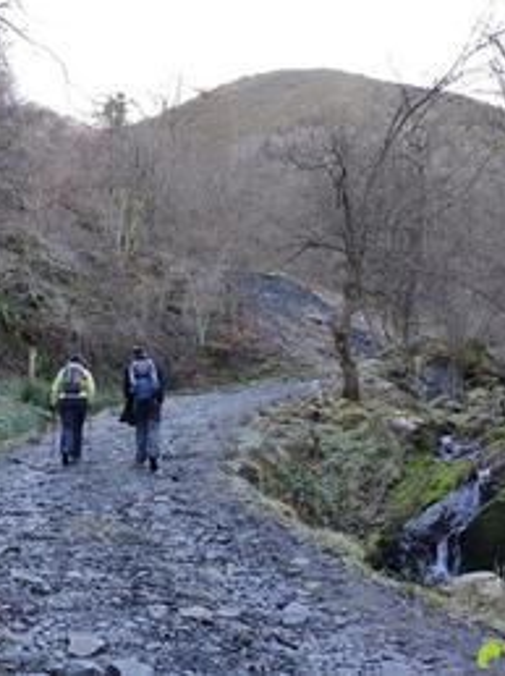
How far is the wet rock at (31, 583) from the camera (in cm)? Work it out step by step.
Endpoints: (11, 570), (51, 593)
Physical span ~ 36.4 cm
Span in pixels = sqrt((51 - 11)**2 + (593 - 570)**2) = 46 px
Focal length ~ 940 px
Distance from the camera = focal length * physical span / span in pixels = 940 * 36.4 / 46 = 743.8 cm
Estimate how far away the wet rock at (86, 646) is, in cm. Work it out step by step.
Endpoints: (66, 645), (106, 645)
Physical span ~ 25.8 cm
Span in pixels = 106 - 66 = 40 px
Distance from the camera = focal length * physical span / span in pixels = 940 * 25.8 / 40 = 606.3 cm
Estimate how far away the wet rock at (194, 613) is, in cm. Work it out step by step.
Endpoints: (178, 609), (214, 619)
Physical span ~ 27.9 cm
Span in pixels = sqrt((214 - 178)**2 + (619 - 609)**2) = 37 px
Distance from the camera = focal length * physical span / span in pixels = 940 * 27.9 / 37 = 708.8 cm
